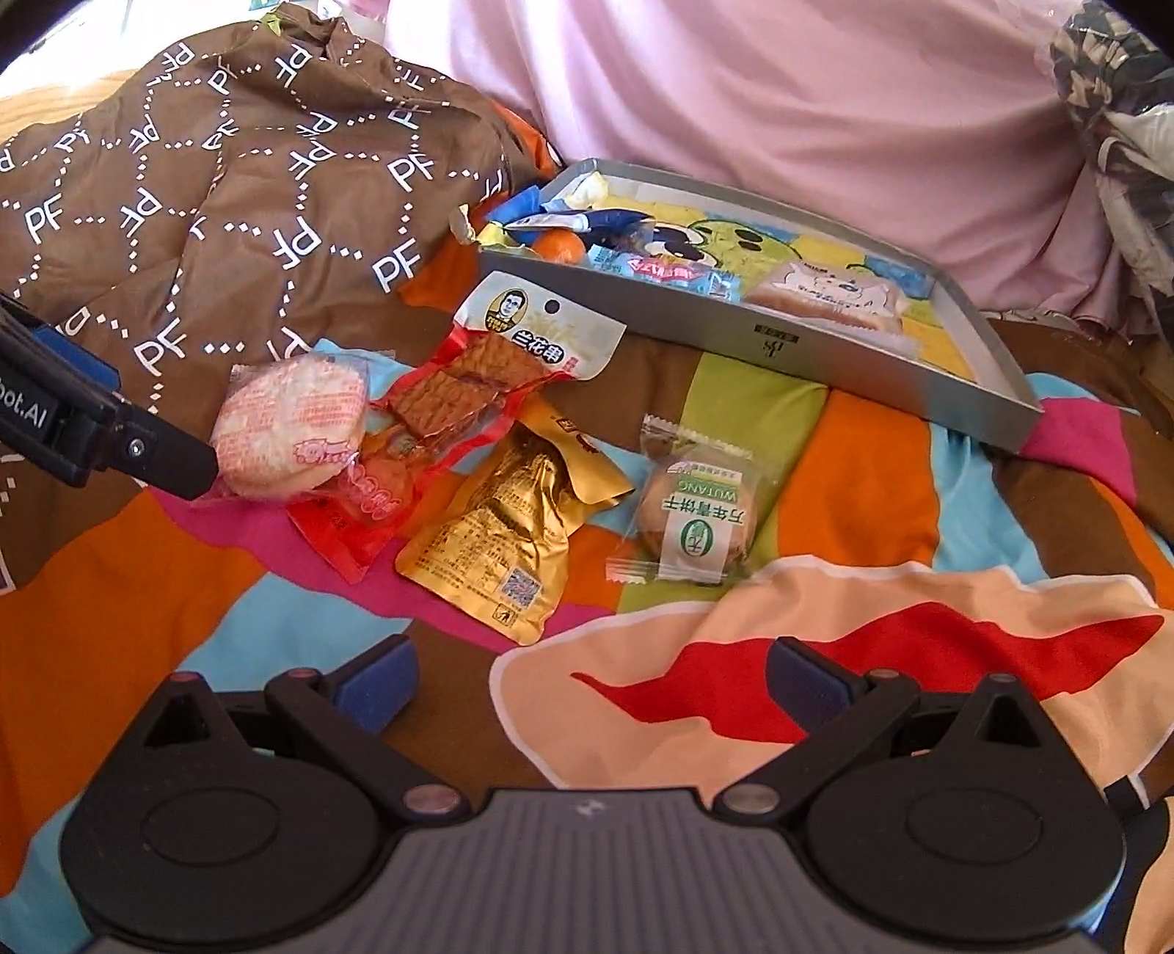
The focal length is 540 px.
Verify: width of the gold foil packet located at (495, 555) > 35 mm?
yes
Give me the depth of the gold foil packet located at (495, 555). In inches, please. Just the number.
7.9
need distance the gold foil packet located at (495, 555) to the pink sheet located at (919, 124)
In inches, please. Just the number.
21.2
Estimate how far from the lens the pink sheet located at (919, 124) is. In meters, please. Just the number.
0.348
